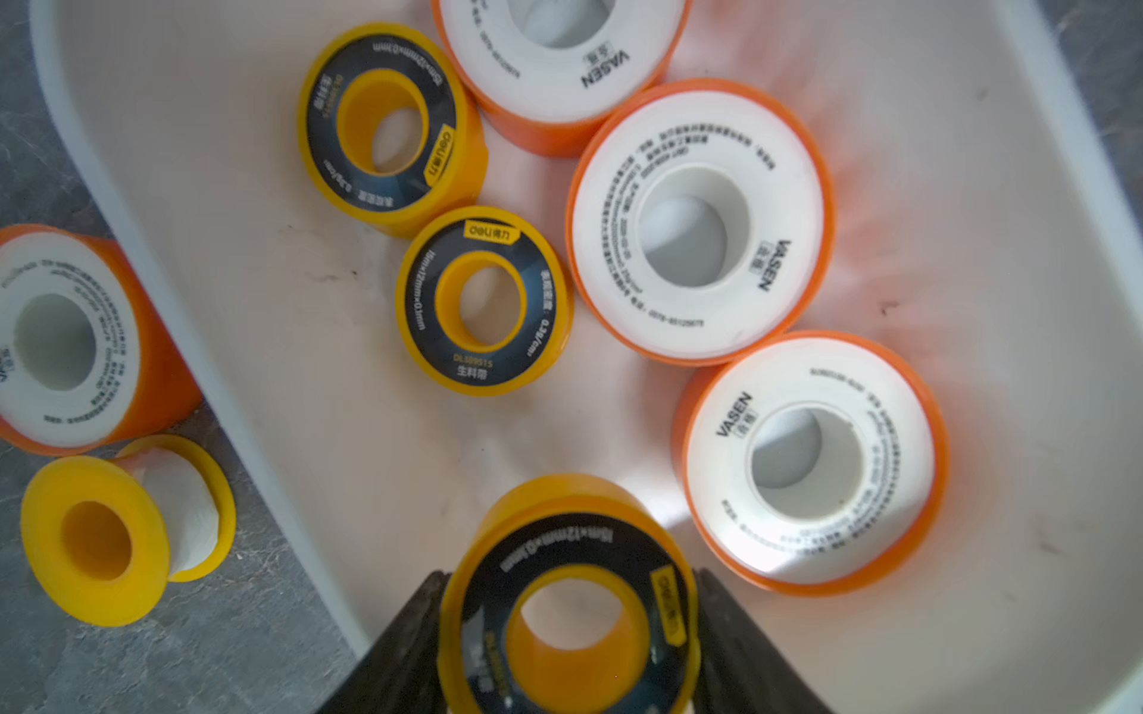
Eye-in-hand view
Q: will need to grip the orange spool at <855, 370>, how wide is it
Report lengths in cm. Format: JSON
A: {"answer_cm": 7.2}
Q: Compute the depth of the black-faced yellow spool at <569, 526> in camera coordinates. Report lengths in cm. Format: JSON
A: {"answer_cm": 7.9}
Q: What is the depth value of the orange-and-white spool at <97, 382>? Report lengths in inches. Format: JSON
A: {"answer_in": 5.2}
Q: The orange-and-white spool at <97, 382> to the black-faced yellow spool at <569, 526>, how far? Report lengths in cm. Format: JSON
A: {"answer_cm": 16.6}
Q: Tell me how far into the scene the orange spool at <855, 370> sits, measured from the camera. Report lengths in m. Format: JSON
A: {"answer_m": 0.110}
